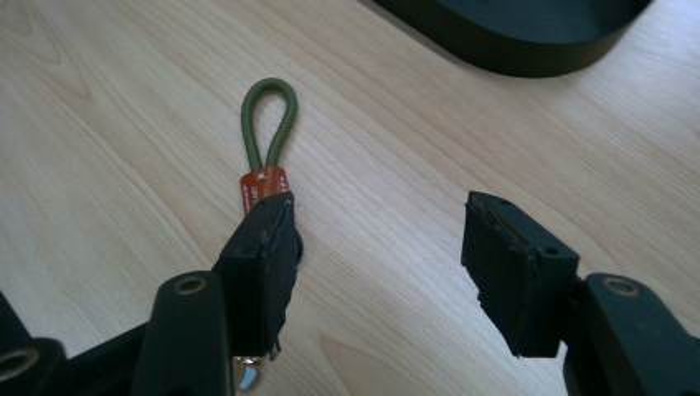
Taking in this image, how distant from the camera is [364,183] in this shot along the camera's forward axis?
20.3 cm

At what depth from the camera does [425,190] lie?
20.0 cm

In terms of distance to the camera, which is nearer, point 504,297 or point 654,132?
point 504,297

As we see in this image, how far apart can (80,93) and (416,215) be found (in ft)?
0.751

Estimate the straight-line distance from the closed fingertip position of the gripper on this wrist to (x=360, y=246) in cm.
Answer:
8.0

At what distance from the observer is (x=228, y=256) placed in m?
0.071

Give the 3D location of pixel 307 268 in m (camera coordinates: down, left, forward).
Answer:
(0.036, 0.021, 0.187)

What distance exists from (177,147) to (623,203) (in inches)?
10.11

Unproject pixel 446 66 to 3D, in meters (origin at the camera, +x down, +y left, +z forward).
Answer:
(-0.085, -0.063, 0.230)

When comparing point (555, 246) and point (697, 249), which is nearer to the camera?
point (555, 246)

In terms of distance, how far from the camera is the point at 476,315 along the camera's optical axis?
17.6 centimetres

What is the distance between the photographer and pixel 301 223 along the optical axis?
0.196m

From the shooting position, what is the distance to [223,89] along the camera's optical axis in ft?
0.750

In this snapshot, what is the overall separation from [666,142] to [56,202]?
35.5 cm

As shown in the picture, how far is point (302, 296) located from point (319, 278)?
12mm

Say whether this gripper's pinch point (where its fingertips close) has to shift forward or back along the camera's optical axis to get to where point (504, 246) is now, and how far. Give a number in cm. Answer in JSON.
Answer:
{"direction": "back", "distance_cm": 3.3}

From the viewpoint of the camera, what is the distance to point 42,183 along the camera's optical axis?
0.686ft

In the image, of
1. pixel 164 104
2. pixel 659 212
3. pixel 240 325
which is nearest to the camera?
pixel 240 325

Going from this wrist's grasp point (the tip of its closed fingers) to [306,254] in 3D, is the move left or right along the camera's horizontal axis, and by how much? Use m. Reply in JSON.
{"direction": "left", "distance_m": 0.031}

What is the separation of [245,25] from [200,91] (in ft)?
0.195

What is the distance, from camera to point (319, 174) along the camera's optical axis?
0.206 m

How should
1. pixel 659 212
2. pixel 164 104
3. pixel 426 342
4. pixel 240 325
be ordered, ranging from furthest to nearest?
pixel 164 104 → pixel 659 212 → pixel 426 342 → pixel 240 325

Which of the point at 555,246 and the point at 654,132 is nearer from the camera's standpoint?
the point at 555,246

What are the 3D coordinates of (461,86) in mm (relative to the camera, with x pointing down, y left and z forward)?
(-70, -71, 224)

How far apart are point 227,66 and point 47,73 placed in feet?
0.400

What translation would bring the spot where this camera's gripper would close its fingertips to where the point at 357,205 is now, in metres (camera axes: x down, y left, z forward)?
(-0.005, 0.004, 0.086)

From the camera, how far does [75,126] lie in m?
0.223
